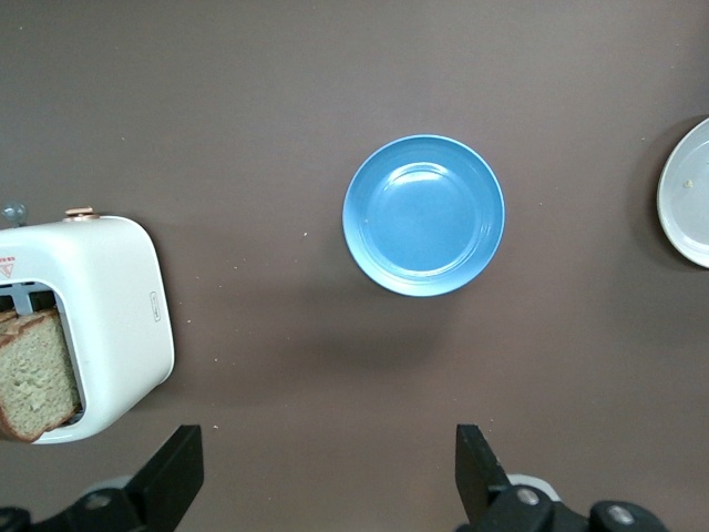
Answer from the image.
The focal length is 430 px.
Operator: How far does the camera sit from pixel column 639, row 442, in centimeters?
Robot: 60.2 centimeters.
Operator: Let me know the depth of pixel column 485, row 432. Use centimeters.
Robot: 60.4 centimeters.
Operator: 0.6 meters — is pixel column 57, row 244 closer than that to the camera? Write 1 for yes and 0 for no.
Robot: 1
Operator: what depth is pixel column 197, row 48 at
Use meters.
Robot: 0.520 meters.
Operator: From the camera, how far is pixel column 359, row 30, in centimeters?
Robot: 51.4 centimeters.
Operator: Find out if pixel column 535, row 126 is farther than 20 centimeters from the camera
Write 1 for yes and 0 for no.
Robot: 1
